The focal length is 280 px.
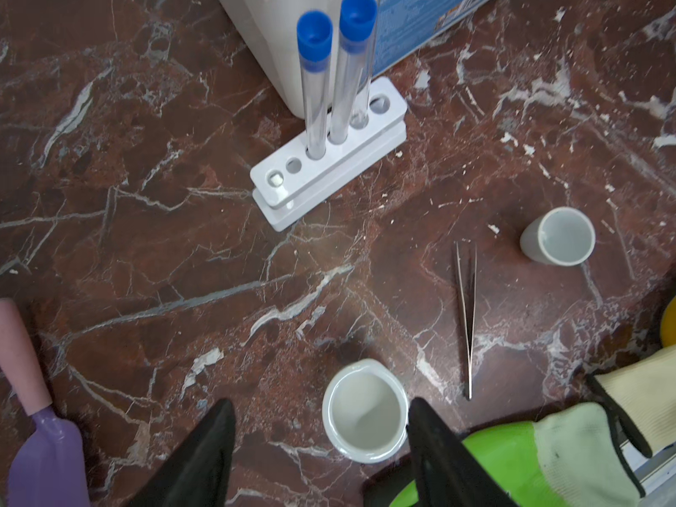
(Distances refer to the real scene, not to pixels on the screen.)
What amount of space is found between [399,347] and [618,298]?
20.8 cm

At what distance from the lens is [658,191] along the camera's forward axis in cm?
29.1

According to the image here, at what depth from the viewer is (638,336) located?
0.276 m

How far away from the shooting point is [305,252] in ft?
0.907

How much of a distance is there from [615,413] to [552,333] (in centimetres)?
7.1

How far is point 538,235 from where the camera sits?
0.806ft

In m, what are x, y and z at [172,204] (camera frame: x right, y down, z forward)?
(-0.168, -0.046, 0.278)

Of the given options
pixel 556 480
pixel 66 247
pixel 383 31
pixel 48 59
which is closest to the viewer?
pixel 383 31

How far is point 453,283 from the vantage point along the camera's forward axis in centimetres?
27.7

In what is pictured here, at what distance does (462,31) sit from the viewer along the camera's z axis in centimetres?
30.4

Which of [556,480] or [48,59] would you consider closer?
[556,480]

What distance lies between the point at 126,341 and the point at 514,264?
0.378 meters

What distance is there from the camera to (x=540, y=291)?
278 millimetres

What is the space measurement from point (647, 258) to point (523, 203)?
0.121 m

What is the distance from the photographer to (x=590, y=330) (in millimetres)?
276

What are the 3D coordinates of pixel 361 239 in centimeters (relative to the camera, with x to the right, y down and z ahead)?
(2.2, -1.3, 27.9)

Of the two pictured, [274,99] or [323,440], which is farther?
[274,99]
